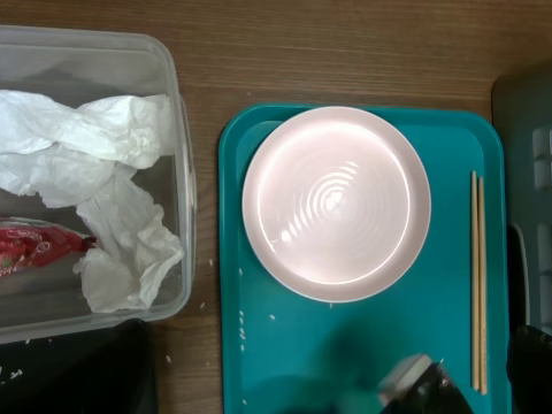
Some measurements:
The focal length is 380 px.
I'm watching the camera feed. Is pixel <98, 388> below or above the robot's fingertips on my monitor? below
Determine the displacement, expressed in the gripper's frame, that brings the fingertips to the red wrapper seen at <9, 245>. 8.3 inches left / 2.2 inches down / 5.3 inches forward
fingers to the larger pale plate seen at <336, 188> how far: approximately 11.3 inches
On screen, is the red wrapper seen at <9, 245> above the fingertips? yes
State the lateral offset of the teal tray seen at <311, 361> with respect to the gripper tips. 0.8 inches left
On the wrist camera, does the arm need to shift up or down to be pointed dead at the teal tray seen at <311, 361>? down
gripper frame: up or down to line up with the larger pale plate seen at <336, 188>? down
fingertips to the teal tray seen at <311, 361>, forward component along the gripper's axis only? approximately 7.6 inches
